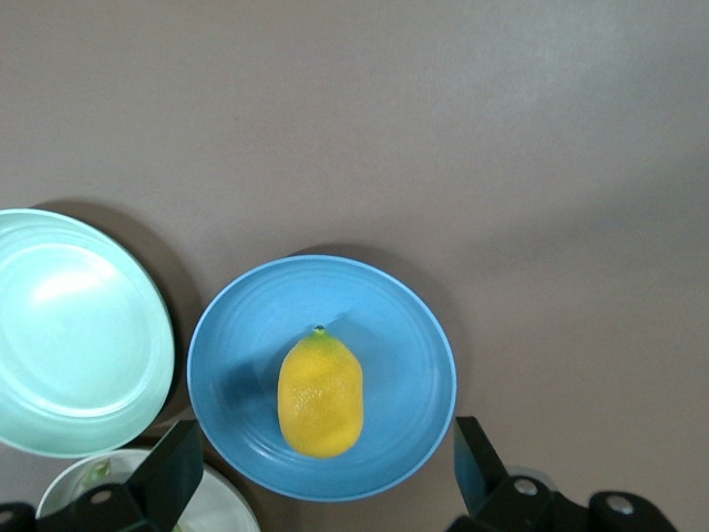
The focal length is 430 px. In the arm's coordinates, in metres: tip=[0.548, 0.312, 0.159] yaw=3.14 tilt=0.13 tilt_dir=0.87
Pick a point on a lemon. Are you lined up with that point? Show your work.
Lemon: at (321, 397)
Going straight down, the gripper lands at: (358, 304)
Gap right in the image ≈ -0.020 m
Gap up in the image ≈ -0.046 m
Image right, in the arm's axes = (cos(yaw), sin(yaw)) = (cos(3.14), sin(3.14)) = (-1.000, 0.002)
Image up, in the arm's axes = (-sin(yaw), cos(yaw)) = (-0.002, -1.000)
Move = gap right × image right + gap up × image up = -0.020 × (-1.000, 0.002) + (-0.046) × (-0.002, -1.000) = (0.020, 0.046) m
New position = tip + move = (0.548, 0.312) + (0.020, 0.046) = (0.568, 0.358) m
Length of the move = √(0.020² + 0.046²) = 0.050 m
Lined up (within 0.02 m)? 0.050 ≥ 0.02, so no
